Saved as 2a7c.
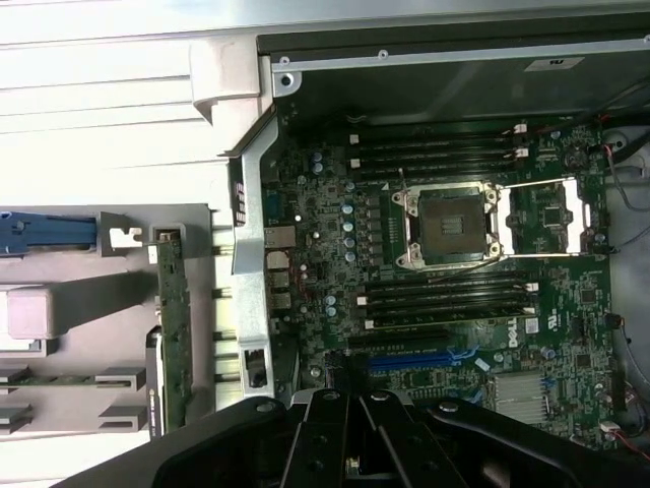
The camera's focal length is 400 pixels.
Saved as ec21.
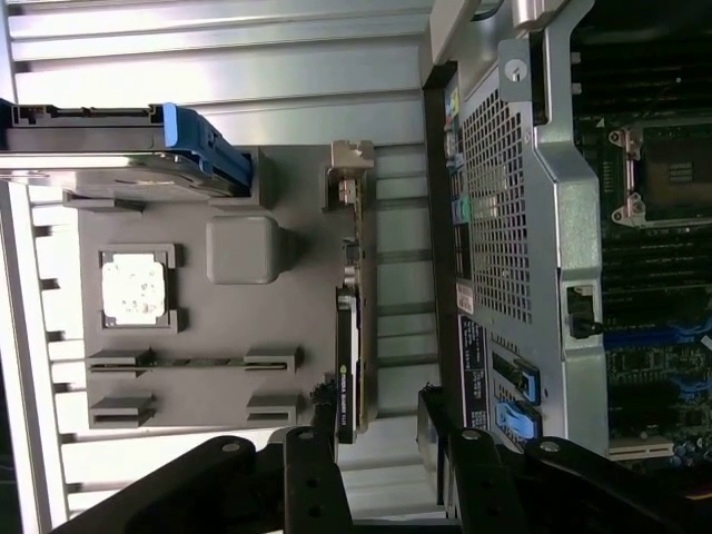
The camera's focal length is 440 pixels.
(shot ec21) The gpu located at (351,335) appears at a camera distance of 251 mm.
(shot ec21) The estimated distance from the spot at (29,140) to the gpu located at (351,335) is 174 mm.
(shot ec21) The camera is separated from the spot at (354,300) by 252 mm.
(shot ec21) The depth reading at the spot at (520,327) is 203 mm.
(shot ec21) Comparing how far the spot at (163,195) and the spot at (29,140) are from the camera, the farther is the spot at (163,195).
